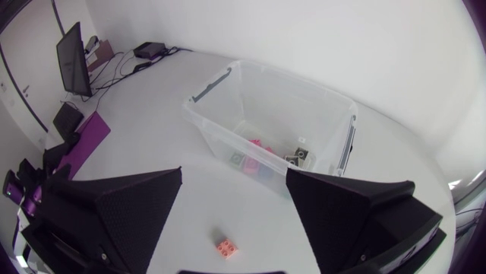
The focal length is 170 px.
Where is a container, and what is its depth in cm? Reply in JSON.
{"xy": [216, 125], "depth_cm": 25.5}
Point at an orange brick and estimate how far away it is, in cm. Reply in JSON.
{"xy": [225, 246], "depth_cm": 27.6}
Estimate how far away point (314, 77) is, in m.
0.57
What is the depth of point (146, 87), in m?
0.67
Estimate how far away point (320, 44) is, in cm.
47.5
